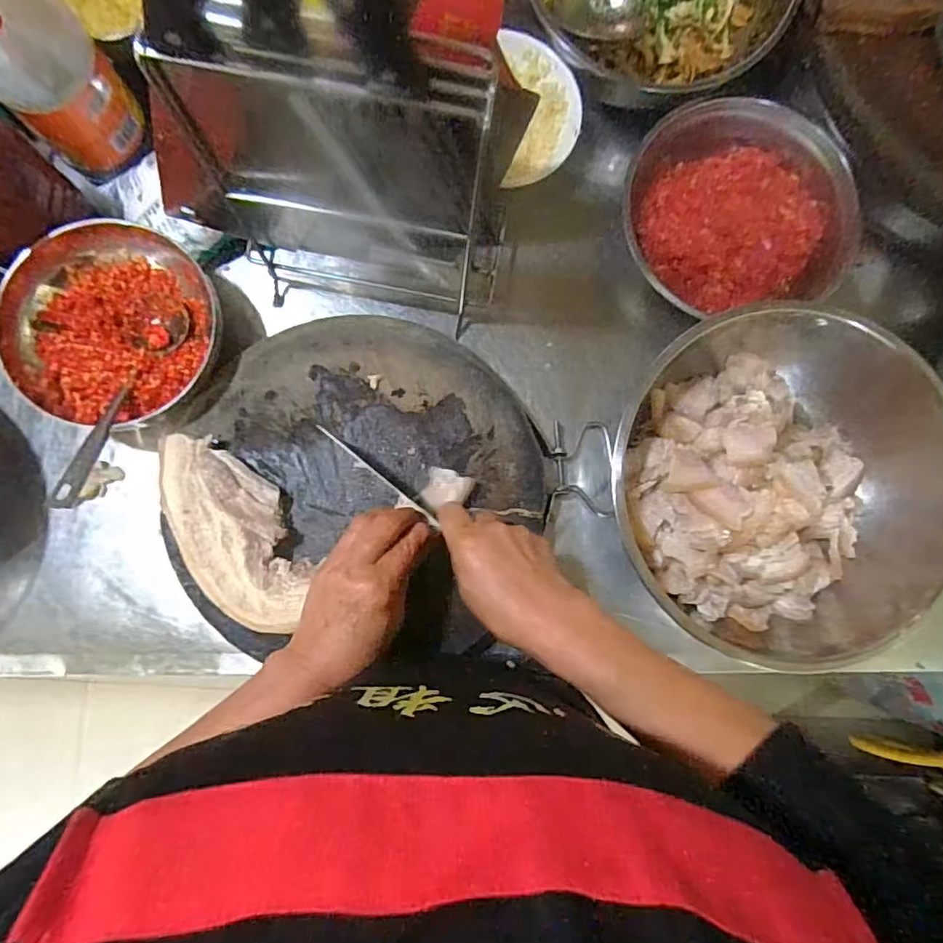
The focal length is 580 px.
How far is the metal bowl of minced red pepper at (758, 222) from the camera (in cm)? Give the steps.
Edge pixels: (625, 208), (859, 208)
Actual span parallel to the image plane ≈ 22.1 cm
Span in pixels = 859 - 625 = 234 px
Depth = focal length · actual span / span in pixels = 580 · 22.1 / 234 = 54.8 cm
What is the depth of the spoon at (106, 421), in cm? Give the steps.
Edge pixels: (184, 306), (63, 508)
Actual span parallel to the image plane ≈ 19.4 cm
Span in pixels = √((184 - 63)² + (508 - 306)²) = 235 px
Depth = focal length · actual span / span in pixels = 580 · 19.4 / 235 = 47.9 cm
